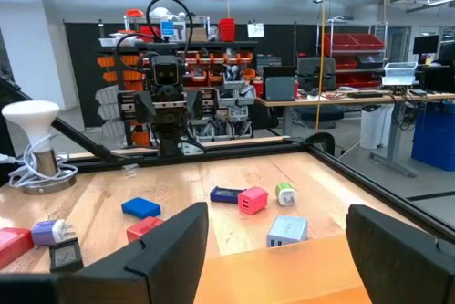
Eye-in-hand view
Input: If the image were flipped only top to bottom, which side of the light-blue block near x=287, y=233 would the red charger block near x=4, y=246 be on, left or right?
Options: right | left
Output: left
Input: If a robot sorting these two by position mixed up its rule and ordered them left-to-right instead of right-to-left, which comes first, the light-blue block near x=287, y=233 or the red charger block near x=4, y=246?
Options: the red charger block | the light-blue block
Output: the red charger block
